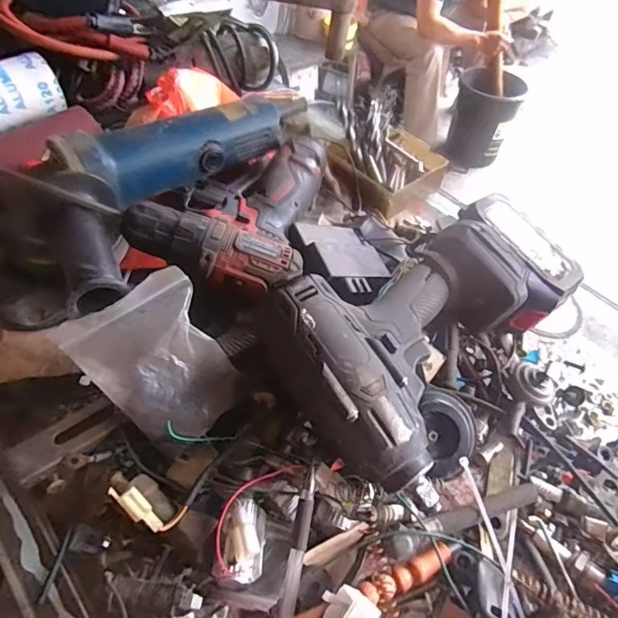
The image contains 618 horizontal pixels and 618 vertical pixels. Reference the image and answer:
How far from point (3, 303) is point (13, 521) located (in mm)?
180

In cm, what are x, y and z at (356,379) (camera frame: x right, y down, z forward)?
(3.0, 4.5, 30.2)

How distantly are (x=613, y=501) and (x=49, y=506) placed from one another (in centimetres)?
41.2

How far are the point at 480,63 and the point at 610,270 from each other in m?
1.149

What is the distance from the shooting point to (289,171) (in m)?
0.445

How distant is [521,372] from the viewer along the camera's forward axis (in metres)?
0.380

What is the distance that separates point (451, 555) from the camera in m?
0.318

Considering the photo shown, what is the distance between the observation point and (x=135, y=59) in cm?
58.6

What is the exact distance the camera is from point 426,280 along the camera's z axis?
0.381m

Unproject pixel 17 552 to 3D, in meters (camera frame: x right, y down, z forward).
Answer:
(-0.195, 0.163, 0.319)

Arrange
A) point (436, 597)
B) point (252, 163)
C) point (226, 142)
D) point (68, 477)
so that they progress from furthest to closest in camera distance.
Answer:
point (252, 163)
point (226, 142)
point (68, 477)
point (436, 597)

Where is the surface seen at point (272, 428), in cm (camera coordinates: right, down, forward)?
(-2.7, 8.9, 35.4)

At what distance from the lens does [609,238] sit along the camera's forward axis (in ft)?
7.152

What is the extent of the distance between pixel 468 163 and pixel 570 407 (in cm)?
209.8

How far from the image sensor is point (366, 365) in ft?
1.005

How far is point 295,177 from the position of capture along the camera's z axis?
1.460 feet

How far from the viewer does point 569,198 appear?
7.492ft

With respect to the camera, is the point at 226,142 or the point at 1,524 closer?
the point at 1,524

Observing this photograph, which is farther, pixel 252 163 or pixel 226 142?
pixel 252 163

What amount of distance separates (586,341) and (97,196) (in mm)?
459

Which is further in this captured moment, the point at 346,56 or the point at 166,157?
the point at 346,56

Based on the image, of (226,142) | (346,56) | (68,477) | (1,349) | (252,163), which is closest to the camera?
(68,477)

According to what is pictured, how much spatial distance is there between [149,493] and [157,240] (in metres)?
0.181
